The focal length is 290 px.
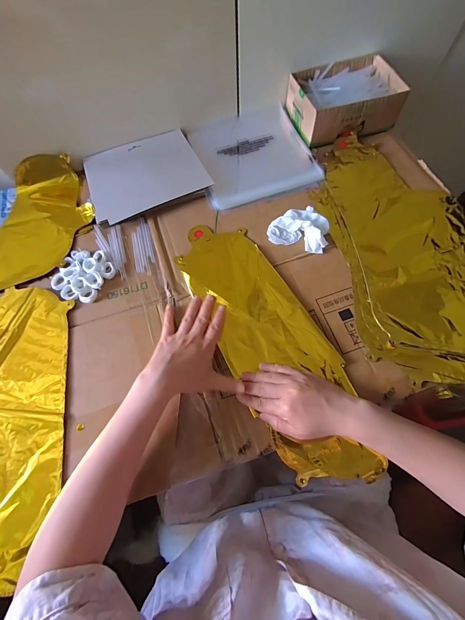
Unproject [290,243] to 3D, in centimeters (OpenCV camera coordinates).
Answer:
(9.6, -11.1, 47.9)

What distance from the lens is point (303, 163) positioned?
1.775 ft

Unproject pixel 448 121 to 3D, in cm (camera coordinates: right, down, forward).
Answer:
(77.8, -67.9, 103.8)

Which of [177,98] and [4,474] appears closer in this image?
[4,474]

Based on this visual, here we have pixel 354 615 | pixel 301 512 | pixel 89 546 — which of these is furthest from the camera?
pixel 301 512

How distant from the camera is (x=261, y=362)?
0.408 meters

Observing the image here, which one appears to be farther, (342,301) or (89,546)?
(342,301)

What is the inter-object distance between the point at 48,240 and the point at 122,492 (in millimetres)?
422

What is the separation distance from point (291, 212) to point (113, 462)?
437 millimetres

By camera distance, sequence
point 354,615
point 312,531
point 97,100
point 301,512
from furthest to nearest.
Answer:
point 97,100 > point 301,512 > point 312,531 > point 354,615

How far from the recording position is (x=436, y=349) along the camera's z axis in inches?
15.87

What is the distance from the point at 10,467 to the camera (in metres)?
0.365

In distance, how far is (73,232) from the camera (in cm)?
50.7

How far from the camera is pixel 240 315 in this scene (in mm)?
432

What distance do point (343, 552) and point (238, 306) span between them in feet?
1.019

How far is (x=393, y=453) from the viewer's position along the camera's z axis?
1.084ft

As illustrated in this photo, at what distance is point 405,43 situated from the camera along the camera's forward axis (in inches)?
22.51

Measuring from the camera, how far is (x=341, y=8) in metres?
0.504

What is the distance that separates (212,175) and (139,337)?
328 mm

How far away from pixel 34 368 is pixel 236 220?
386 millimetres

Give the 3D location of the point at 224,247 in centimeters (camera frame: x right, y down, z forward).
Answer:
(-1.3, -10.4, 48.1)

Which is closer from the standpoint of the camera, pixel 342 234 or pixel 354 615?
pixel 354 615

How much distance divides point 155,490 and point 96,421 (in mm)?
117
